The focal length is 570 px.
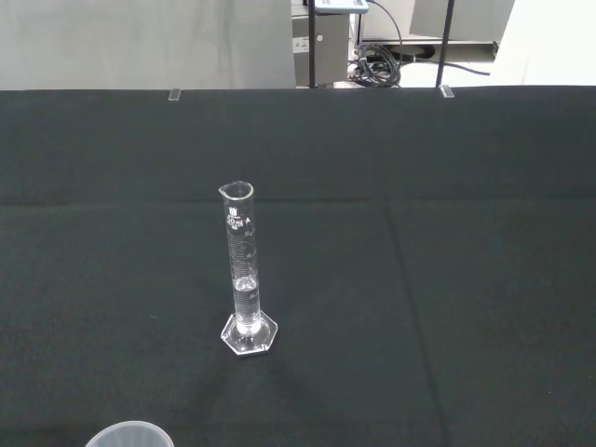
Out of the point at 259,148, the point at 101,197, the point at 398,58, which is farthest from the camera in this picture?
the point at 398,58

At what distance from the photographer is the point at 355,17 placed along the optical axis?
8.337 feet

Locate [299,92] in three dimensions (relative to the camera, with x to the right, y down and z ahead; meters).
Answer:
(-0.002, -0.242, 1.044)

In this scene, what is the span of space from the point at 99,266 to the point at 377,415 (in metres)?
0.377

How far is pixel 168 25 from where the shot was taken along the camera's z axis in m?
1.795

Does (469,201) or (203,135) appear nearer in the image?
(469,201)

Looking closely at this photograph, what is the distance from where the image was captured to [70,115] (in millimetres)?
973

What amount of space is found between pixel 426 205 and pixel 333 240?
0.502 ft

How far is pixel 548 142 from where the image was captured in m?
0.926

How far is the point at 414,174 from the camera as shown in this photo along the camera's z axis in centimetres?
85.4

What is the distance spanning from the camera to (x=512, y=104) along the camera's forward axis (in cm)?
101.9

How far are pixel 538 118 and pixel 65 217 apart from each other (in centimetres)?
77.1

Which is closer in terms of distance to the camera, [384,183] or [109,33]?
[384,183]

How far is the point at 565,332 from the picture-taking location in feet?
2.065

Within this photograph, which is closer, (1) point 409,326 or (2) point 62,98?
(1) point 409,326

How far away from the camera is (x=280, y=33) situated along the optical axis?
1.876m

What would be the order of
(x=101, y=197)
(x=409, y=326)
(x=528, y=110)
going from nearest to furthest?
(x=409, y=326)
(x=101, y=197)
(x=528, y=110)

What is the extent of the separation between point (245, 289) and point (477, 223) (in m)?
0.364

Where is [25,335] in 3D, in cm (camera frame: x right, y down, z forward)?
(-29.6, 12.0, 61.9)

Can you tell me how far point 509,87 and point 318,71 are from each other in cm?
120.0

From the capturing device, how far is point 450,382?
0.579m

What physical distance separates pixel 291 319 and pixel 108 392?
20.2cm

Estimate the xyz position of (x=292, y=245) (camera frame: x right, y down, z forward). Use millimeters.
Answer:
(-10, 27, 731)
